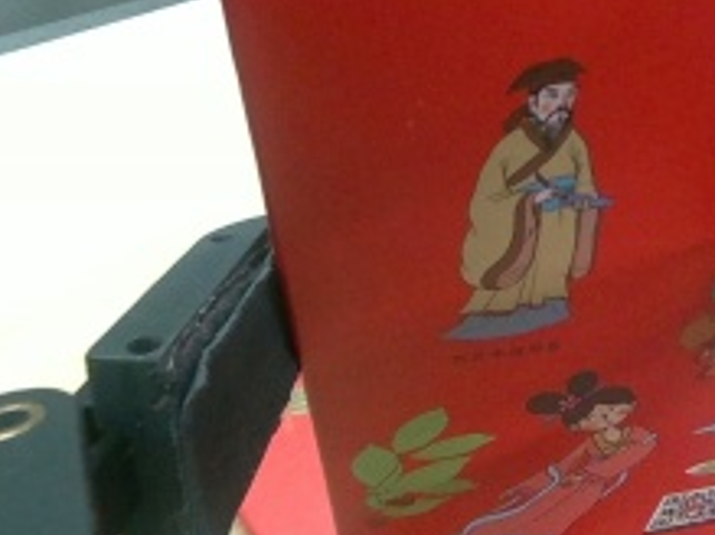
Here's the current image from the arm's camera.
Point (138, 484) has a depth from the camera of 0.07 metres.
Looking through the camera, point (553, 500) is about 0.14 metres away.
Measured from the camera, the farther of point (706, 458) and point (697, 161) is point (706, 458).
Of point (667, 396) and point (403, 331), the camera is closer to point (403, 331).
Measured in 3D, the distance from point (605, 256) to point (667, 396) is 0.04 metres.
